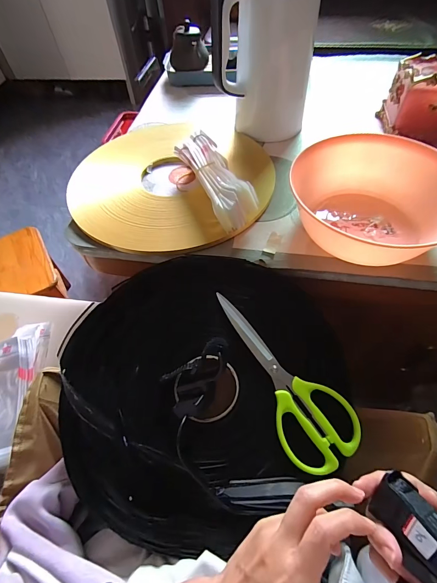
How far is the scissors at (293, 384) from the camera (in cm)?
39.3
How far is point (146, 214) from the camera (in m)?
0.574
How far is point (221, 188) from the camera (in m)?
0.491
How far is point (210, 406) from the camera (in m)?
0.372
